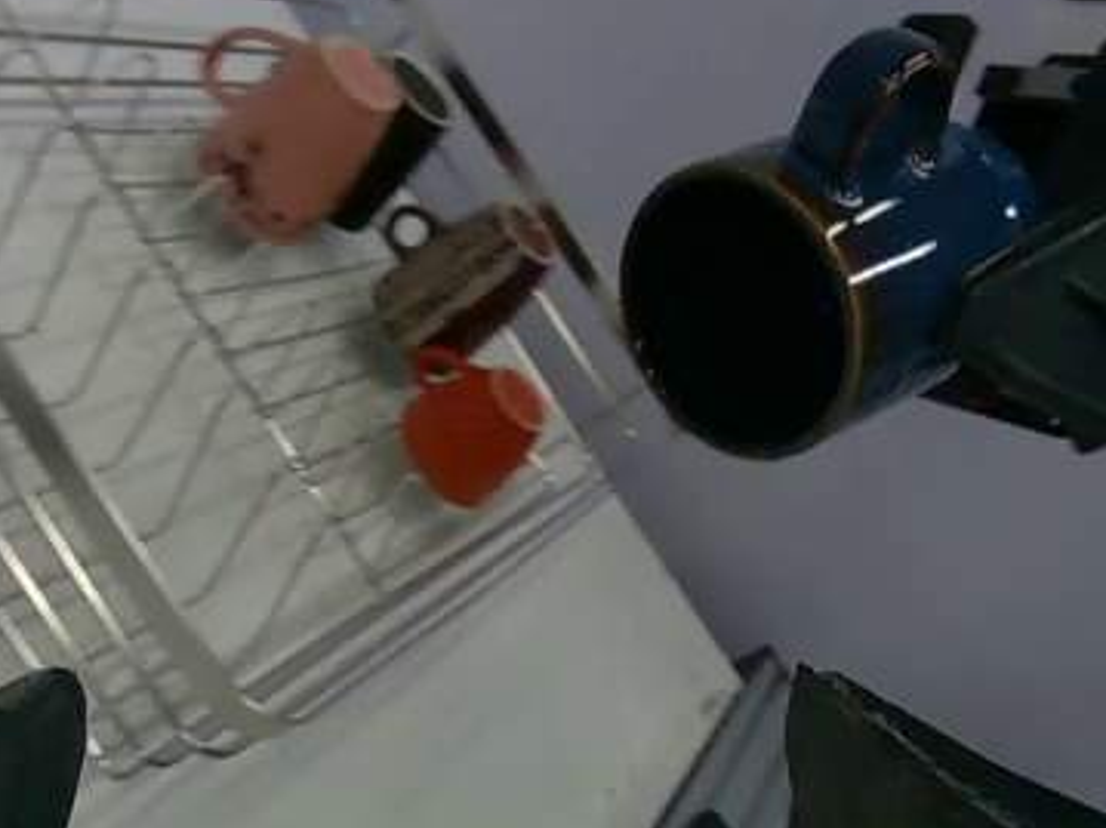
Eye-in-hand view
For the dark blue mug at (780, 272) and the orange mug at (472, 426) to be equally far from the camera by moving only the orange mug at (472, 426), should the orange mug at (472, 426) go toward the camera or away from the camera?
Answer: toward the camera
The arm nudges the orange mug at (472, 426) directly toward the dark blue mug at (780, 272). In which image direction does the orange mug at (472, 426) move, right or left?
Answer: right
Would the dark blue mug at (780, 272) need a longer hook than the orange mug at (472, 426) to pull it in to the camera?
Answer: no
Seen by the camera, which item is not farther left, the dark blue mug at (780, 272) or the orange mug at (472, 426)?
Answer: the dark blue mug
